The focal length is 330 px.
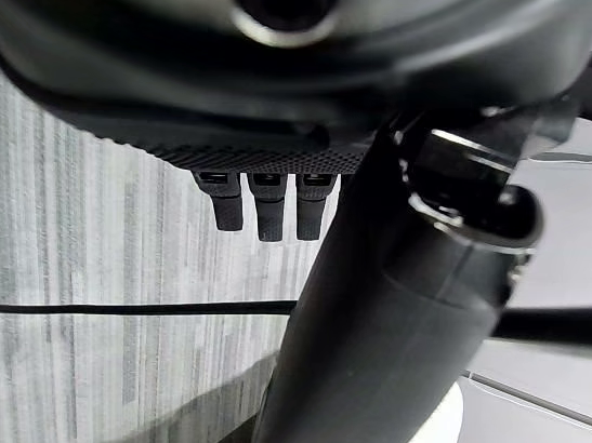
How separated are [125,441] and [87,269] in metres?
0.523

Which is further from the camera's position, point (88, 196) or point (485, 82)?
point (88, 196)

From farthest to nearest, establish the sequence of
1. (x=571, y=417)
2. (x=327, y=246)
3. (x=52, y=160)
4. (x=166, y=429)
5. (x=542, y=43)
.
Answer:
(x=571, y=417)
(x=166, y=429)
(x=52, y=160)
(x=327, y=246)
(x=542, y=43)

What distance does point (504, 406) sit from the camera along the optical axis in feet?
5.458

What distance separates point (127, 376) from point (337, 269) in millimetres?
993

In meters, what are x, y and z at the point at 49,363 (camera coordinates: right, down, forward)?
(-0.549, 0.317, 0.711)

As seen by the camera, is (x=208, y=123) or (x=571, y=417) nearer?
(x=208, y=123)

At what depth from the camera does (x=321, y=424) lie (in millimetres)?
73

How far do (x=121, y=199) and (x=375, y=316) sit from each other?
83.0 cm

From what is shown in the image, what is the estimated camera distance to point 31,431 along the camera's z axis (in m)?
0.701

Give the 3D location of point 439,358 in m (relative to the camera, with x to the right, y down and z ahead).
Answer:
(0.027, 0.026, 0.061)

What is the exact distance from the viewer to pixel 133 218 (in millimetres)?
796

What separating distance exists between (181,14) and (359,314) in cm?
6.0

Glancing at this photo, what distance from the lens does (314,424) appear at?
74mm

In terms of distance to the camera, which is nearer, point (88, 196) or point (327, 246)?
point (327, 246)

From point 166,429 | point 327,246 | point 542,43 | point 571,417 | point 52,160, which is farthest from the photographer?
point 571,417

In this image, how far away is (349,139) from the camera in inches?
2.78

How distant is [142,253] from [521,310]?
2.871ft

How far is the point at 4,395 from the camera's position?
0.656 meters

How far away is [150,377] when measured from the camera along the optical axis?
0.909 meters

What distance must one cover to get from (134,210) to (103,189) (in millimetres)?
84

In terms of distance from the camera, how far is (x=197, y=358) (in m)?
1.027

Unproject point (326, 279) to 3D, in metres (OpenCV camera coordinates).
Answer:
(0.007, 0.012, 0.070)
